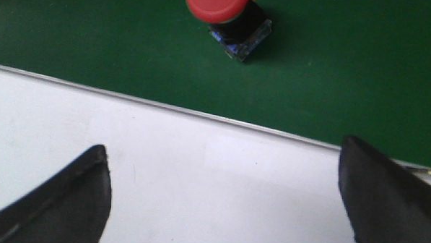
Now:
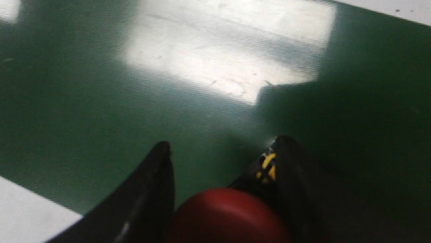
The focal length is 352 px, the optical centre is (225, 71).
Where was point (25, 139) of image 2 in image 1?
[115, 61]
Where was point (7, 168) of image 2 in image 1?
[102, 83]
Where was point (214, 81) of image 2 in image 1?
out of view
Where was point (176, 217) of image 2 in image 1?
on the gripper
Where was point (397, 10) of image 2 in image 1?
out of view
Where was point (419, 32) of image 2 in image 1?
out of view
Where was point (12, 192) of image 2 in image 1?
[91, 138]
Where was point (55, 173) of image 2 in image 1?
[137, 79]
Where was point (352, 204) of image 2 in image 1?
on the gripper
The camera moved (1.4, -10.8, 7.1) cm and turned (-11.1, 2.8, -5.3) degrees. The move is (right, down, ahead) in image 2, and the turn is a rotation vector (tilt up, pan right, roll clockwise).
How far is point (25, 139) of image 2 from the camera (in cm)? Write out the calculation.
Match in image 1: (115, 61)
Lens distortion: small
Without the rotation = (115, 61) rotated by (11.1, -2.8, 5.3) degrees = (97, -21)
Parallax in y = -21 - 139 = -160 px
Pixels from centre = -21 - 71 = -92 px
Depth = (focal length * move down - pixels from centre * move ahead) / parallax = (352 * (-10.8) - (-92) * 7.1) / (-160) = (-3801.6 - (-653.2)) / (-160) = -3148.4 / (-160) = 19.7 cm
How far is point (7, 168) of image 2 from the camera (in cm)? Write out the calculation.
Match in image 1: (102, 83)
Lens distortion: small
Without the rotation = (102, 83) rotated by (11.1, -2.8, 5.3) degrees = (83, 1)
Parallax in y = 1 - 168 = -167 px
Pixels from centre = 1 - 71 = -70 px
Depth = (focal length * move down - pixels from centre * move ahead) / parallax = (352 * (-10.8) - (-70) * 7.1) / (-167) = (-3801.6 - (-497)) / (-167) = -3304.6 / (-167) = 19.8 cm
